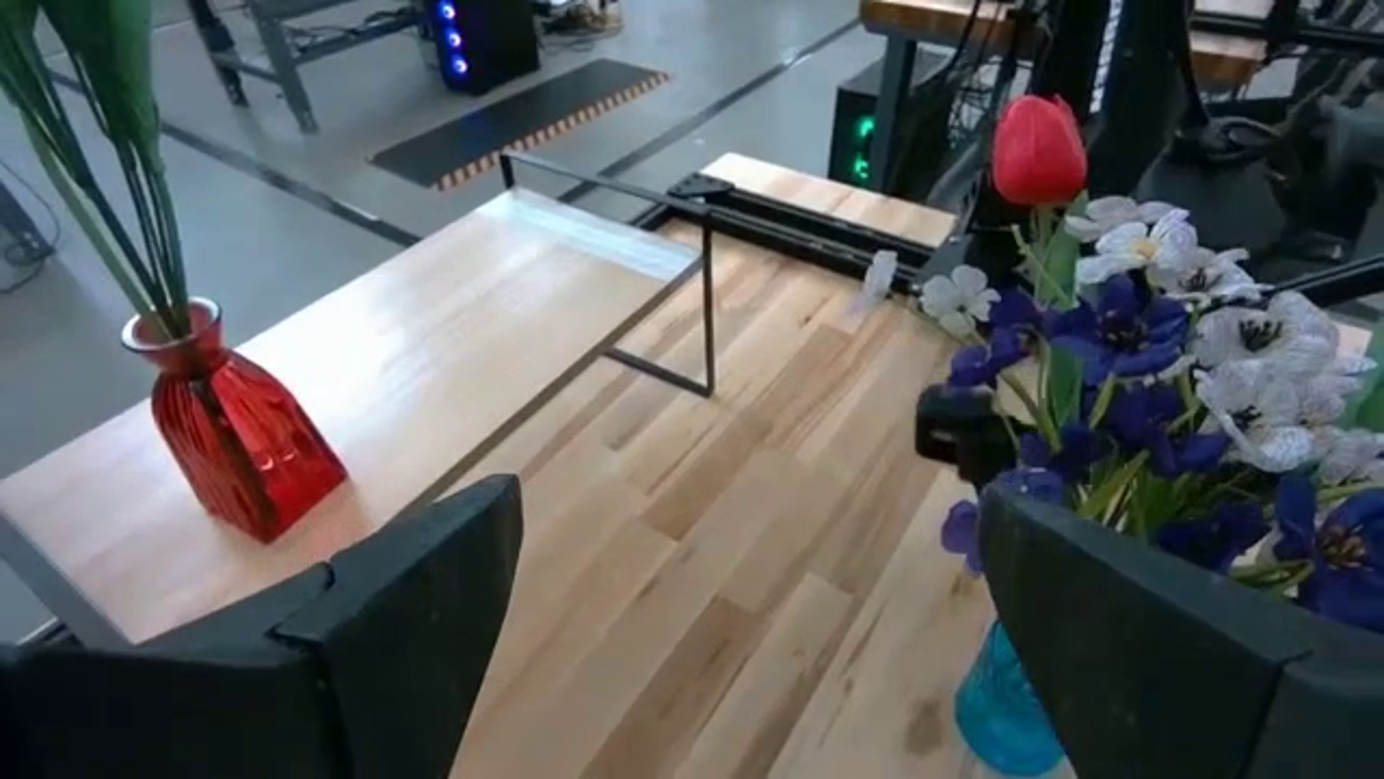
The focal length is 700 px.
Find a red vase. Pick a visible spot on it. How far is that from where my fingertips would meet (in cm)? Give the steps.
Where the fingertips would meet: at (762, 517), depth ≈ 11.0 cm
Red vase: at (251, 453), depth ≈ 32.1 cm
Forward = object depth − fingertip depth = 32.1 − 11.0 = 21.1 cm
Right of the fingertips ≈ -21.6 cm
Down from the fingertips ≈ 0.8 cm
Distance = √(forward² + right² + down²) = √(21.1² + (-21.6)² + 0.8²) = 30.2 cm
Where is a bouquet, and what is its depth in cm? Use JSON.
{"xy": [1194, 431], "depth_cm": 20.2}
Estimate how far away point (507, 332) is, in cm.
45.5
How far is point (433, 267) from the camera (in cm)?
51.1
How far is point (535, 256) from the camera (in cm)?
52.1
